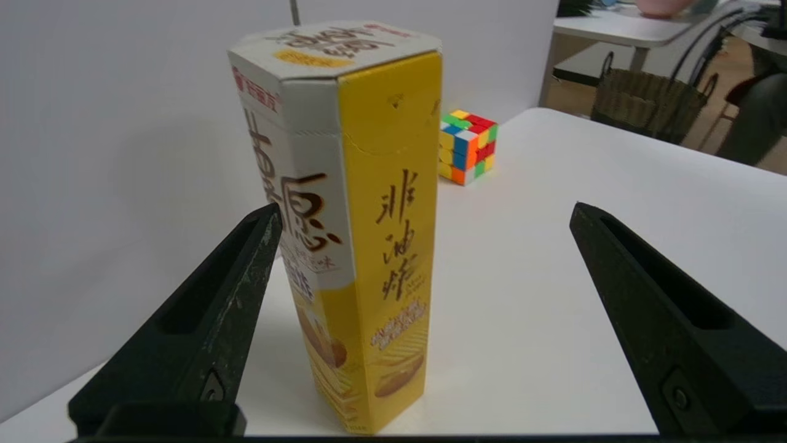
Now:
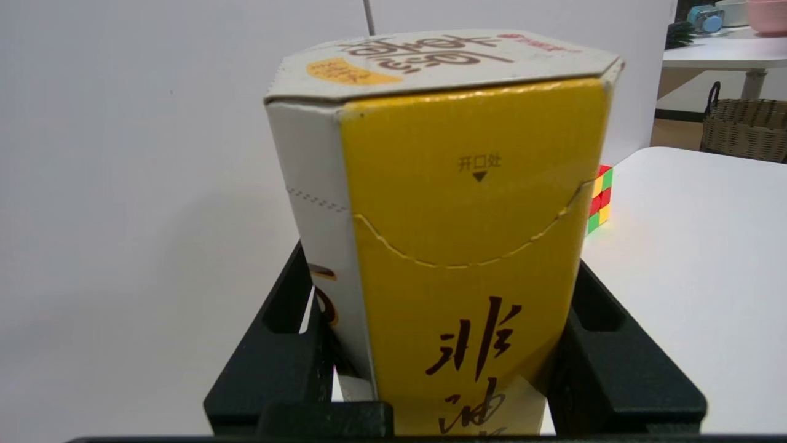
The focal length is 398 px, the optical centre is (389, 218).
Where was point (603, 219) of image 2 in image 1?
[488, 167]
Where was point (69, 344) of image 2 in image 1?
out of view
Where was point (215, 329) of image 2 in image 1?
[137, 248]
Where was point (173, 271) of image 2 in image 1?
[95, 193]
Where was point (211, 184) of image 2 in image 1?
[132, 114]
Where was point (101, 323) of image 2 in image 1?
[24, 238]
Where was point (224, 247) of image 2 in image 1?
[145, 173]
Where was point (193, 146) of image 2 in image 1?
[113, 76]
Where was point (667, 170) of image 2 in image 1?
[545, 129]
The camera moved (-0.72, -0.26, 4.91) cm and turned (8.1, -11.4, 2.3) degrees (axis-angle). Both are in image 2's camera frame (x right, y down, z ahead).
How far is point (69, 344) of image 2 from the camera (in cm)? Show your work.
In image 1: out of view, so can't triangulate
Depth by eye ≈ 20.3 cm
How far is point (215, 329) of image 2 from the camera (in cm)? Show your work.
In image 1: (137, 248)
Lens distortion: small
Without the rotation = (137, 248) rotated by (-8.1, 11.4, -2.3) degrees = (235, 308)
Disparity in y = 308 − 329 = -21 px
Pixels from centre = 308 − 218 = 90 px
Depth = (focal length × move down − pixels from centre × move ahead) / disparity = (398 × (-0.26) − 90 × 4.91) / (-21) = (-103.48 − 441.9) / (-21) = -545.38 / (-21) = 26.0 cm
